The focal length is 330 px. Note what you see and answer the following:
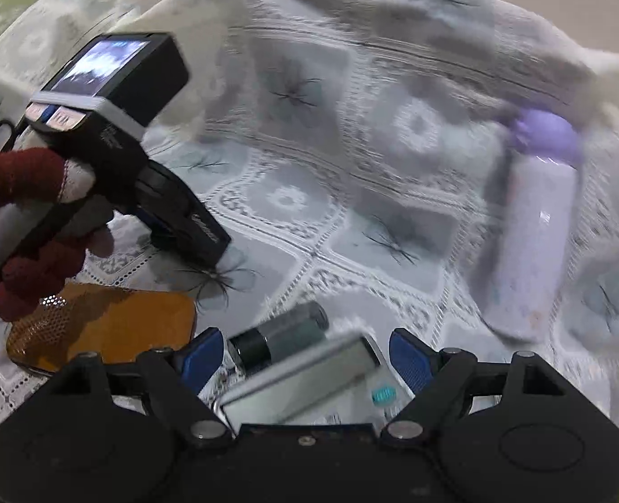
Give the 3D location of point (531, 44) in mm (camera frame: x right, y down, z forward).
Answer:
(183, -171, 196)

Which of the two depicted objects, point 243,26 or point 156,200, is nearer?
point 156,200

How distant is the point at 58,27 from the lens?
0.272 metres

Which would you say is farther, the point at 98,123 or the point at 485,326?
the point at 485,326

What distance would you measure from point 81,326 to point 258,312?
0.134m

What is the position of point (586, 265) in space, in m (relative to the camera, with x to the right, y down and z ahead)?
(0.255, 0.013, 0.235)

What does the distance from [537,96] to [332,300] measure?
0.832 feet

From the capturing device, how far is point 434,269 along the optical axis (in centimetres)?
31.1

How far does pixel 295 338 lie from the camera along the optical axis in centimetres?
21.3

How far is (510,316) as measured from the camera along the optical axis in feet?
0.793

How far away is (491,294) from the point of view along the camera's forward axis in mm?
264

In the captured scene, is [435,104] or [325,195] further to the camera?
[325,195]

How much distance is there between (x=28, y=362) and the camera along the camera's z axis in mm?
165

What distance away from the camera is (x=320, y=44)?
0.888 ft

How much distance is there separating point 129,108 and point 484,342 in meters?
0.295

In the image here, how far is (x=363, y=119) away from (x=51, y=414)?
0.299 meters

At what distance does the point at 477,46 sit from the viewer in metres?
0.219

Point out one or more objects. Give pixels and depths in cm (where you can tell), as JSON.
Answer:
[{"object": "calculator", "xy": [300, 382], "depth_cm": 19.3}, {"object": "amber mesh-textured case", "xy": [106, 328]}, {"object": "short grey cylinder", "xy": [277, 337], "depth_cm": 20.9}, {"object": "lilac bottle", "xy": [530, 243], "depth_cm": 23.1}]
